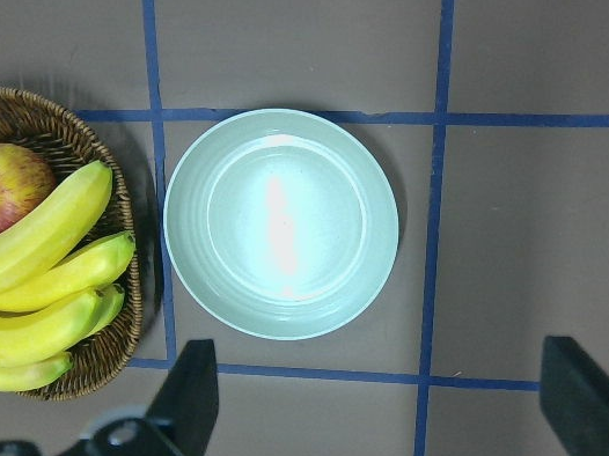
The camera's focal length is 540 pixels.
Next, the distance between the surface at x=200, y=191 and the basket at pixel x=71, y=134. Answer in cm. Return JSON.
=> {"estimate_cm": 11.6}
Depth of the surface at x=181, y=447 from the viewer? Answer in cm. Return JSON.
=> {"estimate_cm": 11.4}
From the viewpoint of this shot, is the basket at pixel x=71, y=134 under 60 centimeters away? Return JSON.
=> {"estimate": true}
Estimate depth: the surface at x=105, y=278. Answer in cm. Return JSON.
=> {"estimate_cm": 44.6}
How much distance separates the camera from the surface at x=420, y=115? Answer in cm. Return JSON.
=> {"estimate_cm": 43.4}
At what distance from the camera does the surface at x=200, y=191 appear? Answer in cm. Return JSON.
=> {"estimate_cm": 46.5}
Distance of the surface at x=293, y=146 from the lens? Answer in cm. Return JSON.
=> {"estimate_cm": 44.7}
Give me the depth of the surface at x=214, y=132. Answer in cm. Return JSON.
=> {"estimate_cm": 44.0}
